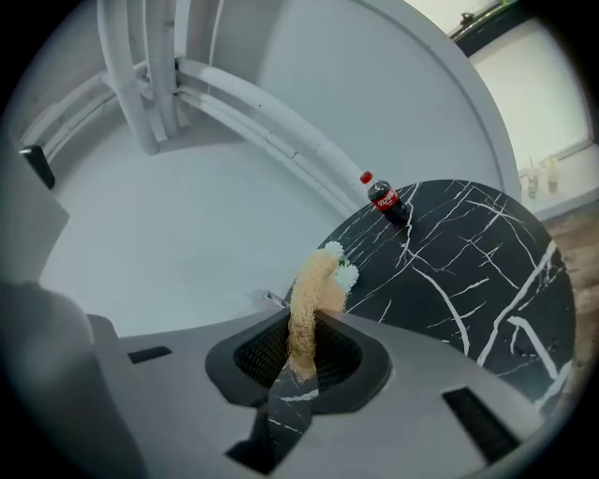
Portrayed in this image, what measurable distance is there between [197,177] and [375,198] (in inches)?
38.39

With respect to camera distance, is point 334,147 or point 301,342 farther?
point 334,147

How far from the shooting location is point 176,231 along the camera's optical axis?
2.062ft

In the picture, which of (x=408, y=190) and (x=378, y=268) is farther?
(x=408, y=190)

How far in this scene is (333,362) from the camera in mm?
74

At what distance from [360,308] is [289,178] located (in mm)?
943

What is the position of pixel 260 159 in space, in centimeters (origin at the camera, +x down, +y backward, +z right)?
(-58.1, -92.9, -29.7)

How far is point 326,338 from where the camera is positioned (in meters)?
0.083

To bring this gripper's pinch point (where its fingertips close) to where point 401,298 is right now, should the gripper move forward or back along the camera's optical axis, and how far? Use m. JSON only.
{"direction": "forward", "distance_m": 0.110}

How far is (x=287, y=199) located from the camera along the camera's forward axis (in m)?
0.950

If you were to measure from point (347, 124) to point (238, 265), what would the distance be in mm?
882

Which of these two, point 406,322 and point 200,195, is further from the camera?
point 200,195

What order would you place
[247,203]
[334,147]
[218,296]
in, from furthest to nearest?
1. [247,203]
2. [218,296]
3. [334,147]

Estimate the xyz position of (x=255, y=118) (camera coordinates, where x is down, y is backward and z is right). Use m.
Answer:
(-0.557, -0.517, -0.209)

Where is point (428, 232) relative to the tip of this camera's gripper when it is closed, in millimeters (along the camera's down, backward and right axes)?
(-68, -135, 276)

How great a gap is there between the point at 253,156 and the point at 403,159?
93.7cm

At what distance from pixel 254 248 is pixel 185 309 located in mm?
504

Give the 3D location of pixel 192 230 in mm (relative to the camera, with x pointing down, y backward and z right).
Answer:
(-48, -669, -603)

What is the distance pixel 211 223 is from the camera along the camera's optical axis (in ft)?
2.361

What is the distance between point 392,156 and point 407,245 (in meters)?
0.496

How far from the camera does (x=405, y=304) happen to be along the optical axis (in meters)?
0.204

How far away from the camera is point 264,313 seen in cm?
9.2

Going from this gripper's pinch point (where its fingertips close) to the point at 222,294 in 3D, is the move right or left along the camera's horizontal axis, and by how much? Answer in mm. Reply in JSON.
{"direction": "left", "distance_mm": 414}

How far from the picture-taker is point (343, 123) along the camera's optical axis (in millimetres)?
509

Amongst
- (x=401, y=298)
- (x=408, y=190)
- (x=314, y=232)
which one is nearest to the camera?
(x=401, y=298)

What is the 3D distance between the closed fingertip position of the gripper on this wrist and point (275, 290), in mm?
741

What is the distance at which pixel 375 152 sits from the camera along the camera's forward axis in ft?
1.785
